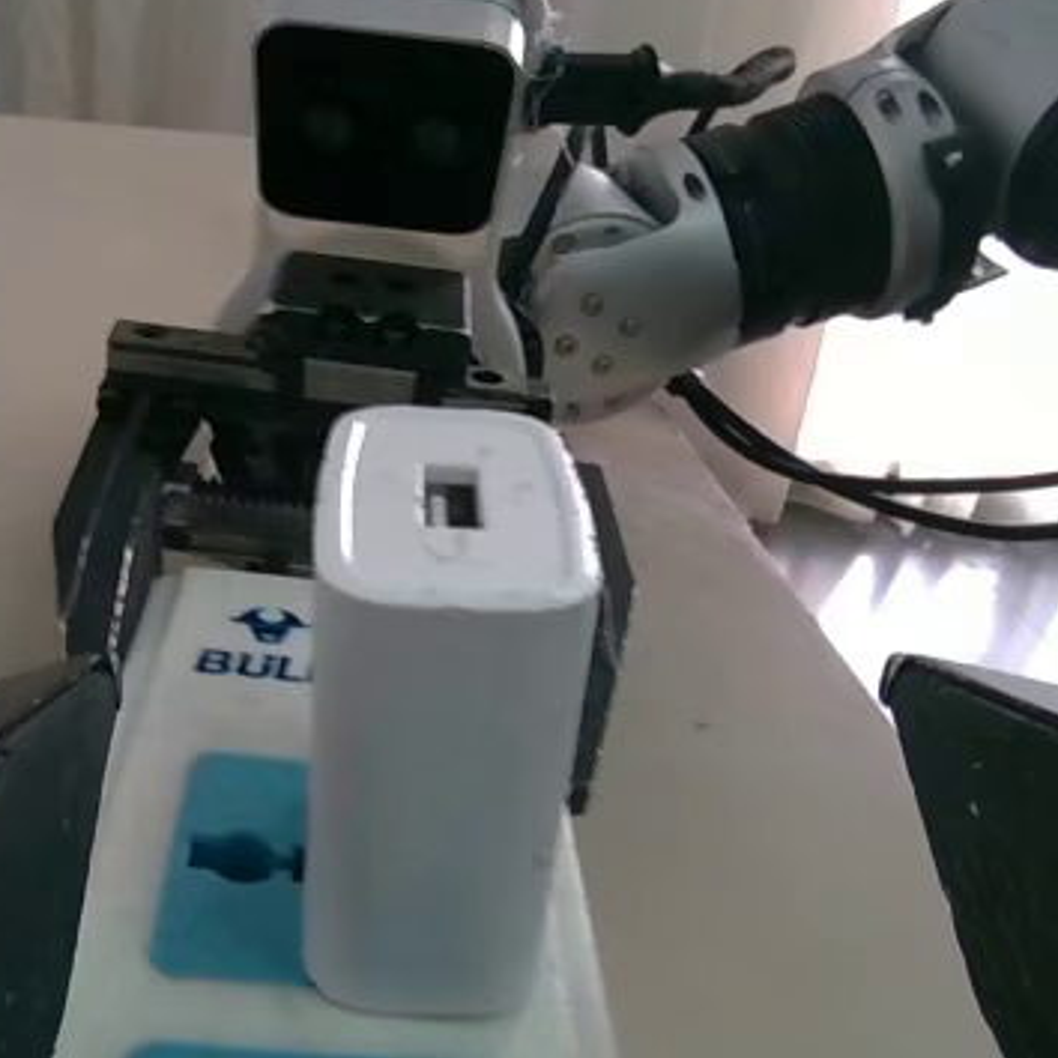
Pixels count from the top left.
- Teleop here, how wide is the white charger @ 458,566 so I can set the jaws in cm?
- Approximately 2.5cm.
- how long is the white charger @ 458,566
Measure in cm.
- Approximately 6.4cm.
